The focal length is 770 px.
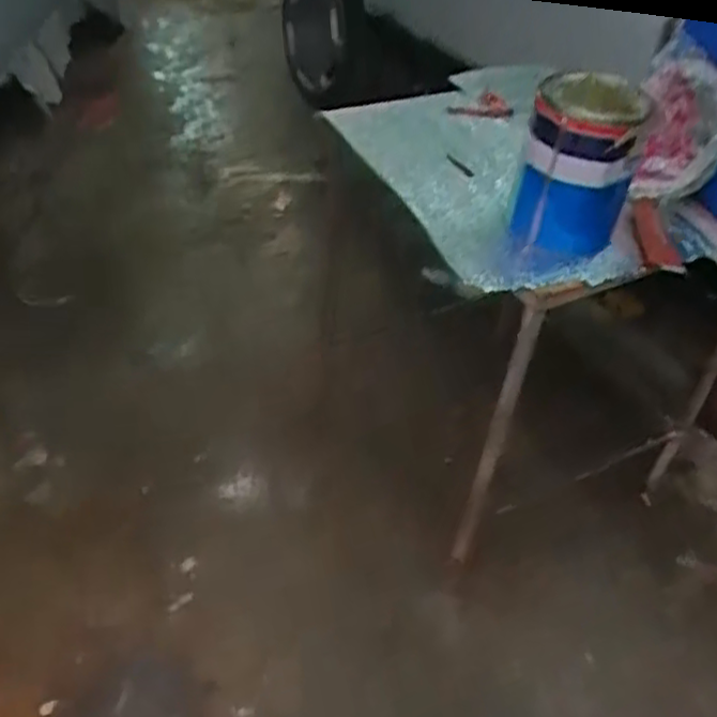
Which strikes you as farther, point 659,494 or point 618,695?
point 659,494

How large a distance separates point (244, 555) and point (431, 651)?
444 millimetres

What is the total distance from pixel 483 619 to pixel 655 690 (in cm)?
33.2

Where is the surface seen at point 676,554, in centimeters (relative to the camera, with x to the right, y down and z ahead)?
(65.5, 40.4, 157.7)

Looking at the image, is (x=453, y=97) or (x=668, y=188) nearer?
(x=668, y=188)

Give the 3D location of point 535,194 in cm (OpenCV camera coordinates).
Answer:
(23.2, -21.5, 100.5)

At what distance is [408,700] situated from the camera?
1.54 meters

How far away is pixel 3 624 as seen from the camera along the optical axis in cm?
162.8

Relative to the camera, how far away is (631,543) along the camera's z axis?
1.58 m

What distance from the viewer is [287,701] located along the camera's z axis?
62.74 inches

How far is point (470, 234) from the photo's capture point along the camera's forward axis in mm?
1078

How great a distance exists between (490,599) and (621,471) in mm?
383

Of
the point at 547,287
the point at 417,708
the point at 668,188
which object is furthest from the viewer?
the point at 417,708

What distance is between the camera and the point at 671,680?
139.8cm

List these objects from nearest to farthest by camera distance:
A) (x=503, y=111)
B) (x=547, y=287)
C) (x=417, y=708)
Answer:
(x=547, y=287), (x=503, y=111), (x=417, y=708)

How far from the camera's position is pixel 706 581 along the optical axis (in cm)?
155.0

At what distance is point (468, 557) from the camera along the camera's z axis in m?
1.54

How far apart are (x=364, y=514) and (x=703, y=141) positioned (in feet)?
3.30

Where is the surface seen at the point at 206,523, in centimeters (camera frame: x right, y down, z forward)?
(-33.7, 36.6, 169.6)

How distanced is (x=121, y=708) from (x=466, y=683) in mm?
653

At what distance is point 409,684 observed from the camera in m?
1.55

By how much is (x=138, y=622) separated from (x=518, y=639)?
73.1 cm

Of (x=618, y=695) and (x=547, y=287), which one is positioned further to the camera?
(x=618, y=695)
